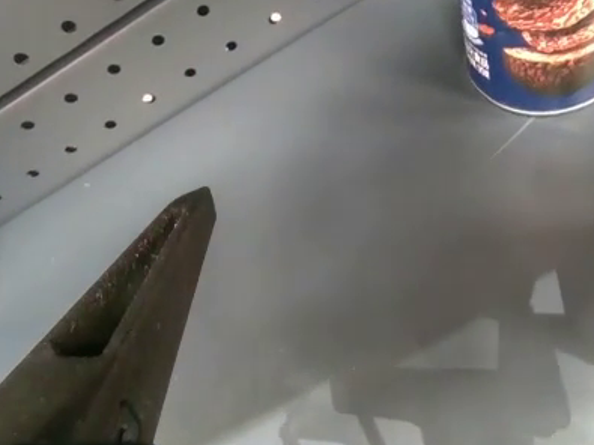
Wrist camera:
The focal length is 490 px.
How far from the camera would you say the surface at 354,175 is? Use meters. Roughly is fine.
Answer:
0.22m.
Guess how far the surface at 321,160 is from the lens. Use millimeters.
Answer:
228mm.
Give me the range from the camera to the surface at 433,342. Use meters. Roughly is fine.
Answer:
0.18m.
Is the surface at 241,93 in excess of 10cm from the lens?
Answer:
Yes.
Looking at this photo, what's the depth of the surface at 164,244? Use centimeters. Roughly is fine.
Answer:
11cm.
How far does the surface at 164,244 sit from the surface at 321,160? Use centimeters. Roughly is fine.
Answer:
13cm.
